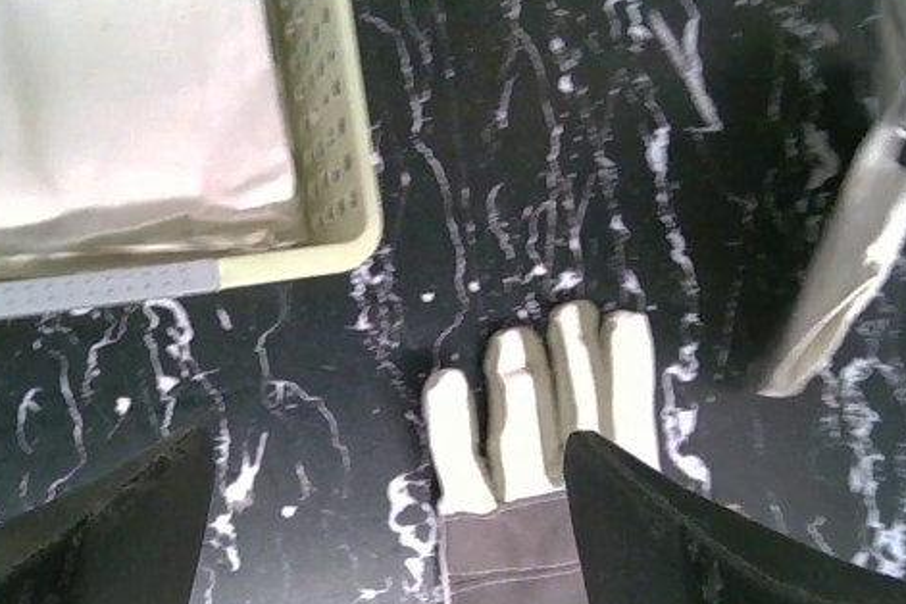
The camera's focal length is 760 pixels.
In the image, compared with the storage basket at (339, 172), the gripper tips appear lower.
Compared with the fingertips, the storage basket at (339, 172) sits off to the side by 2.2 centimeters to the left.
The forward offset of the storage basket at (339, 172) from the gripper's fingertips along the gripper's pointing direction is 17.3 centimeters.
